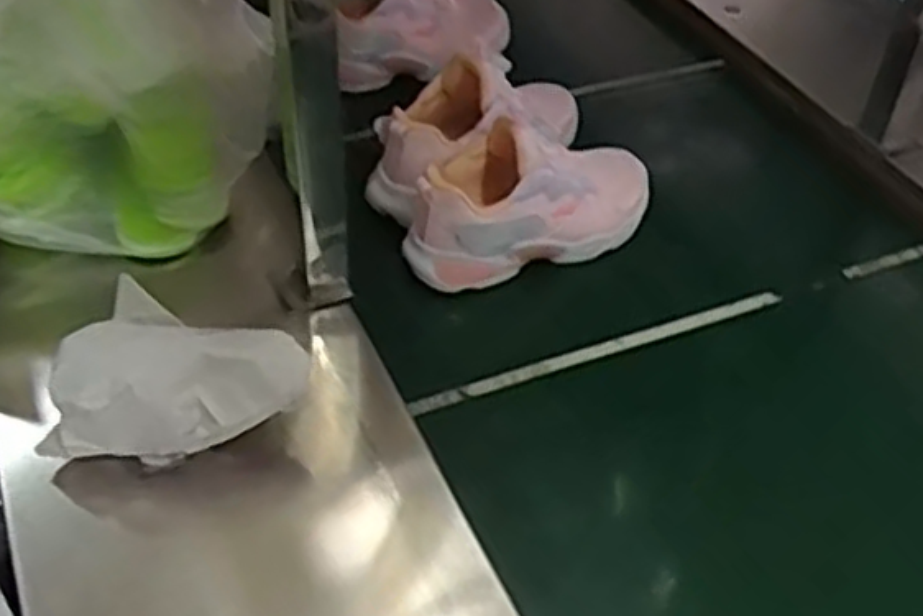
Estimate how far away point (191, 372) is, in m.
0.579
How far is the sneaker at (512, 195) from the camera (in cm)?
80.8
